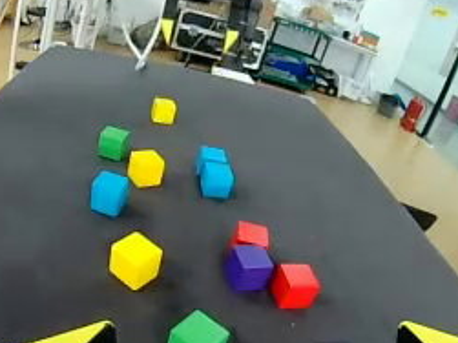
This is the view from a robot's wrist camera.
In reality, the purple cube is 40mm wide.
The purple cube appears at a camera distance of 325mm.
